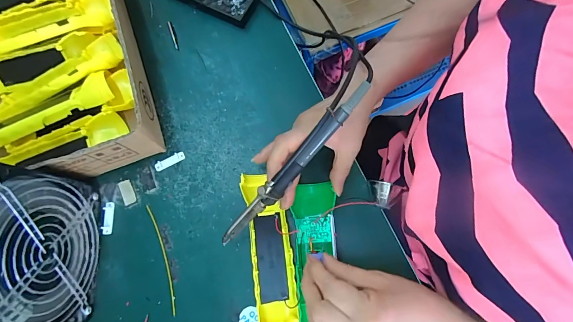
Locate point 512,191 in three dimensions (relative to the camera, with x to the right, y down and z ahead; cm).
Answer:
(14.1, 1.9, 19.4)

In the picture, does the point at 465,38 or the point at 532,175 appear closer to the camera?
the point at 532,175

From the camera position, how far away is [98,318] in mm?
360

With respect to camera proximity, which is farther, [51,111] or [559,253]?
[51,111]

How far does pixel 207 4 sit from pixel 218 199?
265 mm

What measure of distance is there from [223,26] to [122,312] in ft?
1.21

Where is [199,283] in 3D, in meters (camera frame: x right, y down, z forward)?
(-0.096, 0.137, 0.358)

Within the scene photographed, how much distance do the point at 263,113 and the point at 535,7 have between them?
0.28m

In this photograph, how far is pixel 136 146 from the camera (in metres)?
0.36

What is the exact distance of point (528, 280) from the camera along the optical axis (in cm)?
18.5

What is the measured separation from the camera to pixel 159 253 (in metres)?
0.37

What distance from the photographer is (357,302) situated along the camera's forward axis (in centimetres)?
25.0

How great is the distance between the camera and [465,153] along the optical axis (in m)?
0.22

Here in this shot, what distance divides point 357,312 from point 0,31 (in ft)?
1.72

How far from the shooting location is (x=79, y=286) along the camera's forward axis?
33.9cm

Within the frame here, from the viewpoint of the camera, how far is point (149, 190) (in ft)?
1.28

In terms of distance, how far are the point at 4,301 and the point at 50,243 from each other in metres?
0.06

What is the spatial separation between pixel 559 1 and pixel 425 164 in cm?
12.9

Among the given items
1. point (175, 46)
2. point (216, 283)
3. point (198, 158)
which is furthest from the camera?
point (175, 46)

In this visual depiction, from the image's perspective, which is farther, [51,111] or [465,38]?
[51,111]

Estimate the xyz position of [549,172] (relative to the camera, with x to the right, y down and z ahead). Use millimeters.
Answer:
(152, 7, 180)

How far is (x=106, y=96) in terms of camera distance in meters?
0.38

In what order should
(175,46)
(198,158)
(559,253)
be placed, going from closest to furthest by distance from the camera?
(559,253) < (198,158) < (175,46)
